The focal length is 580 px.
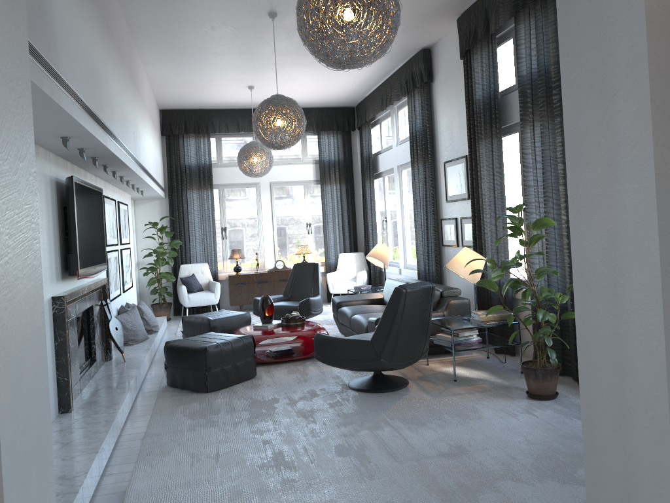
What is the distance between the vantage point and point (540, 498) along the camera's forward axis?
8.41ft

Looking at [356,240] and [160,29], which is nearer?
[160,29]

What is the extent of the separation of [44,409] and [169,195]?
8355 millimetres

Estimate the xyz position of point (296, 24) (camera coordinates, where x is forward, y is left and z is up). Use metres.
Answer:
(5.80, 0.39, 2.04)

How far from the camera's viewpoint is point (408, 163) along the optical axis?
7.96m

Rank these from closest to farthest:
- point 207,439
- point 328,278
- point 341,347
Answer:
1. point 207,439
2. point 341,347
3. point 328,278

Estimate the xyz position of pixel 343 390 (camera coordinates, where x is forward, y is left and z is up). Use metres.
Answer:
(4.42, -0.06, -1.24)

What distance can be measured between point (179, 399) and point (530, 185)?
328cm

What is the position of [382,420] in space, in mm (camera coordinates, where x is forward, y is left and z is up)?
(3709, -303, -1231)

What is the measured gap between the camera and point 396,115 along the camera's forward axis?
27.3 ft

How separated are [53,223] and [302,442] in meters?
2.21

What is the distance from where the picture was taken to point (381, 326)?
4.14m

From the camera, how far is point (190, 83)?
779 cm

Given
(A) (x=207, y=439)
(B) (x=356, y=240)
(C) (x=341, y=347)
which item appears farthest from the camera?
(B) (x=356, y=240)

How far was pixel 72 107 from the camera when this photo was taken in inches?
114

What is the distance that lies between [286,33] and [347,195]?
4.16 m

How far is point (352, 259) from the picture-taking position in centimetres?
964

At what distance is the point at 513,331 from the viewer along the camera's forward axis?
17.1ft

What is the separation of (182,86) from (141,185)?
1868 mm

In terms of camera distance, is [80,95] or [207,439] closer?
[80,95]

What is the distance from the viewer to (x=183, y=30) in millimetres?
5779

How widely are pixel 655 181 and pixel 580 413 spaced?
9.35 feet

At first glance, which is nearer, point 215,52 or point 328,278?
point 215,52
